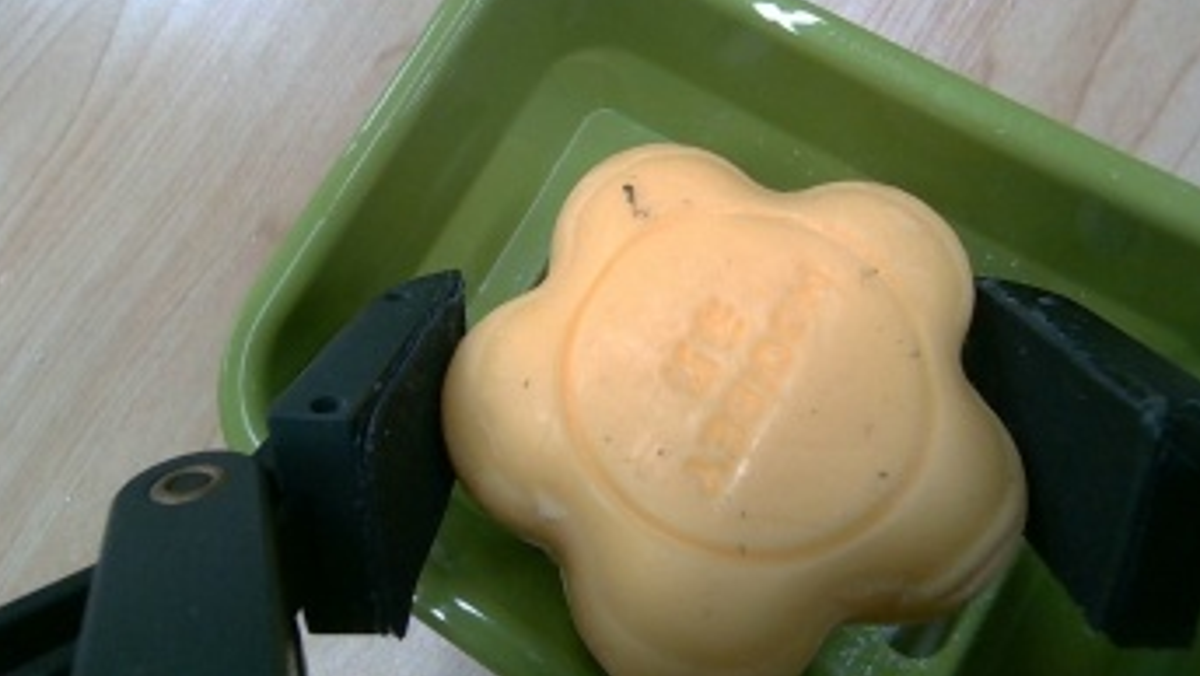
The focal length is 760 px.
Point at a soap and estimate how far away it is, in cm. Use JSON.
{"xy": [725, 432], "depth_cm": 6.6}
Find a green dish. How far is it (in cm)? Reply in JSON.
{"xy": [495, 113], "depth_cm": 11.9}
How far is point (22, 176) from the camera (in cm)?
15.0
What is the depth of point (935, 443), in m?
0.067
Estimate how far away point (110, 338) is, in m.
0.142
